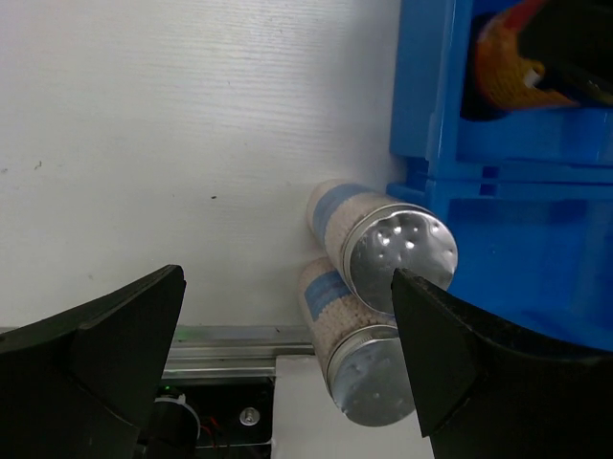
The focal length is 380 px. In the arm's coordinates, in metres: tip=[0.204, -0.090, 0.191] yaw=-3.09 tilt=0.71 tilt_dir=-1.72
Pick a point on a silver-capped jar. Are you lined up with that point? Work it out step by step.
Silver-capped jar: pixel (371, 233)
Where the gripper would land if lowered vertically: (260, 214)
Gap right in the image ≈ 0.047 m
Gap up in the image ≈ 0.009 m, ignoring height (the point only appears below the landing spot because of the viewpoint)
Image right, in the arm's axes = (cos(yaw), sin(yaw)) = (cos(-3.09), sin(-3.09)) = (-0.999, -0.052)
Image up, in the arm's axes = (-sin(yaw), cos(yaw)) = (0.052, -0.999)
Move = gap right * image right + gap up * image up = 0.047 * (-0.999, -0.052) + 0.009 * (0.052, -0.999) = (-0.046, -0.011) m
Target = tip + move = (0.204, -0.090) + (-0.046, -0.011) = (0.158, -0.101) m
Distance to move = sqrt((-0.046)^2 + (-0.011)^2) = 0.047 m
Lined up (within 0.02 m)? 0.047 >= 0.02, so no
